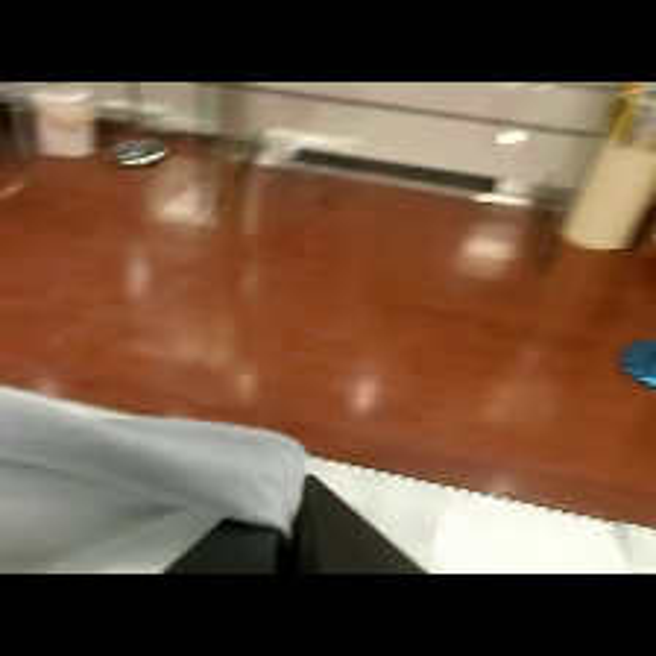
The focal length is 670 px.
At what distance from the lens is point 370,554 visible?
13.8 centimetres

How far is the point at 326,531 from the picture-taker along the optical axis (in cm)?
15.3
